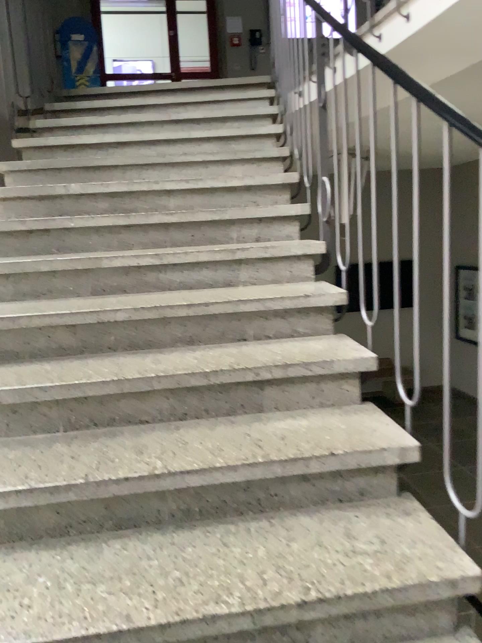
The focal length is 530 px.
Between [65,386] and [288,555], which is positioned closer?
[288,555]

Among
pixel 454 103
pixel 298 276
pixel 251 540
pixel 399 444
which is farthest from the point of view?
pixel 454 103

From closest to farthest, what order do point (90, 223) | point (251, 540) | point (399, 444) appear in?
1. point (251, 540)
2. point (399, 444)
3. point (90, 223)

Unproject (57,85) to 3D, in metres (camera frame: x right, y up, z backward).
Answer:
(-1.43, 1.79, -4.16)

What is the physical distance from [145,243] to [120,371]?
0.87 meters

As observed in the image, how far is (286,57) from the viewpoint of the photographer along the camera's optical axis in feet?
9.05

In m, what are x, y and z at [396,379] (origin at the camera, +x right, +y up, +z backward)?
(0.45, -0.19, -1.52)

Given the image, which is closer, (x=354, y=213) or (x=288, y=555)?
(x=288, y=555)

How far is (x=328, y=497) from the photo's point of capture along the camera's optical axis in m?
1.38

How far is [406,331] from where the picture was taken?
148 cm

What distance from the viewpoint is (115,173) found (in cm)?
288

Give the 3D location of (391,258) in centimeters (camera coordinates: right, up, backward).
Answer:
(44, 16, -153)

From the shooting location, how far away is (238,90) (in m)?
3.89

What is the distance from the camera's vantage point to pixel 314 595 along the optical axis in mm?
1063

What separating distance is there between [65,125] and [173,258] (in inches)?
73.5

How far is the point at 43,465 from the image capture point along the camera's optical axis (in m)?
1.35

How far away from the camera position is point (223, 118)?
11.2 feet

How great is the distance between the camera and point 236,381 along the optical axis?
1.60 meters

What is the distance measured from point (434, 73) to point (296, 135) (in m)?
0.89

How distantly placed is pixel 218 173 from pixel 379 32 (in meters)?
1.09

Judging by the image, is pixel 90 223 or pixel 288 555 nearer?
pixel 288 555

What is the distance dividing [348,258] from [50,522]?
1248 mm

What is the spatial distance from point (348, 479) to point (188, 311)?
805 millimetres
